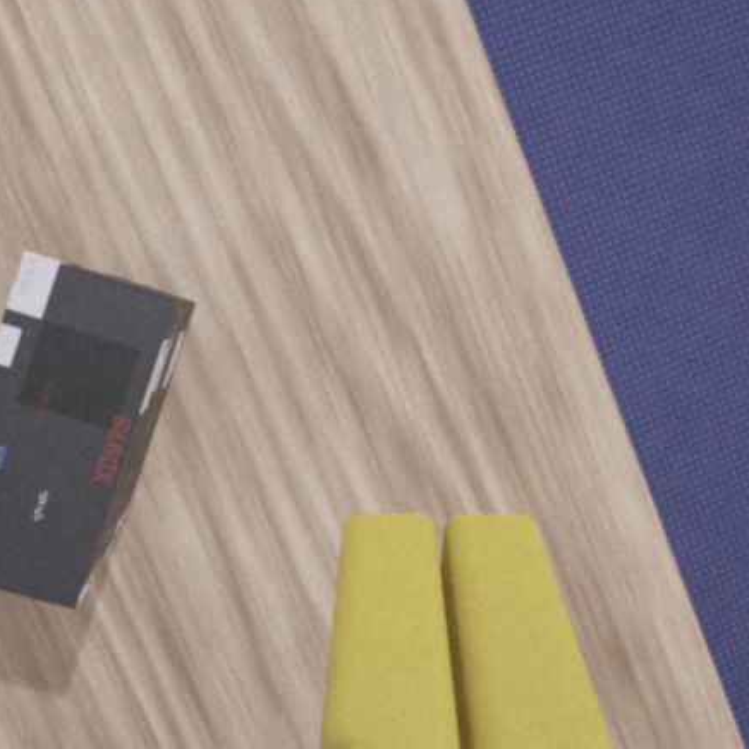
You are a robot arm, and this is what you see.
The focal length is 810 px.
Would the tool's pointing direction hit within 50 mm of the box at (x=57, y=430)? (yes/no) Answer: No
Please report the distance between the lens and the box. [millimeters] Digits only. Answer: 165
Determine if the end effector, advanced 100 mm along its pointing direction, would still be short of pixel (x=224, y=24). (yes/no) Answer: Yes
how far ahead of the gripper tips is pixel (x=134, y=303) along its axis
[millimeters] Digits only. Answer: 82
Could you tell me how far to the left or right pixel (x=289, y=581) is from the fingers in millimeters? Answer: 29 to the left
